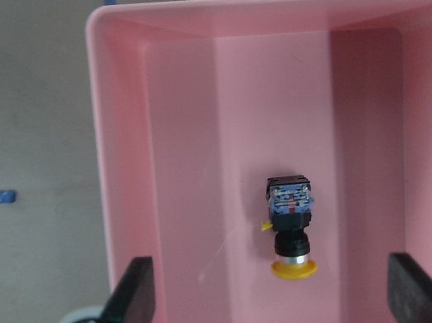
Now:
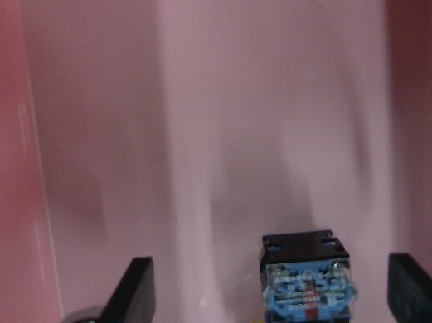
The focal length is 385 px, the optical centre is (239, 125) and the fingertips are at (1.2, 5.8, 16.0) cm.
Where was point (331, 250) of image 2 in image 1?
[301, 180]
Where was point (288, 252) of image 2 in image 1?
[280, 181]
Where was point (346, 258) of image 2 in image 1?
[308, 183]
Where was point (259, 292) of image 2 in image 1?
[265, 205]
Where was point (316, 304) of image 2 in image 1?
[294, 205]
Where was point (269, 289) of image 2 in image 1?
[271, 199]
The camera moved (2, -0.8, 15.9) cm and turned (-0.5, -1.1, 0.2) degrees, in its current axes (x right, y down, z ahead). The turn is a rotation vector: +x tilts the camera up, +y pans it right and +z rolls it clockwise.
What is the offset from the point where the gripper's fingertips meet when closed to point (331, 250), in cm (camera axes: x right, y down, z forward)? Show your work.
Match in image 1: (301, 180)
Lens distortion: small
With the camera's turn undone = (301, 180) rotated by (0.5, 1.1, -0.2) degrees = (309, 177)
Shift in y = 177 - 250 = -73 px
Pixels from centre = 177 - 125 = 52 px
Depth = (focal length * move down - pixels from centre * move ahead) / shift = (385 * (-0.8) - 52 * 15.9) / (-73) = (-308 - 826.8) / (-73) = -1134.8 / (-73) = 15.5 cm
Right of the camera = (x - centre x) * depth / focal length = (331 - 239) * 15.5 / 385 = 3.7 cm
Down from the camera = (y - centre y) * depth / focal length = (250 - 125) * 15.5 / 385 = 5.0 cm
From the fingertips = (right, down, depth) - fingertips = (3.7, 5.0, 15.5) - (1.2, 5.8, 16.0) = (2.5, -0.8, -0.5) cm
Would the fingertips close on that exact spot? maybe
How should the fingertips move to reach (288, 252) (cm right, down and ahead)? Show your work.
Match in image 1: (280, 181)
Lens distortion: small
With the camera's turn undone = (280, 181) rotated by (0.5, 1.1, -0.2) degrees = (288, 178)
Shift in y = 178 - 252 = -74 px
Pixels from centre = 178 - 125 = 53 px
Depth = (focal length * move down - pixels from centre * move ahead) / shift = (385 * (-0.8) - 53 * 15.9) / (-74) = (-308 - 842.7) / (-74) = -1150.7 / (-74) = 15.6 cm
Right of the camera = (x - centre x) * depth / focal length = (288 - 239) * 15.6 / 385 = 2.0 cm
Down from the camera = (y - centre y) * depth / focal length = (252 - 125) * 15.6 / 385 = 5.1 cm
From the fingertips = (right, down, depth) - fingertips = (2.0, 5.1, 15.6) - (1.2, 5.8, 16.0) = (0.8, -0.7, -0.4) cm
Would the fingertips close on that exact spot? yes
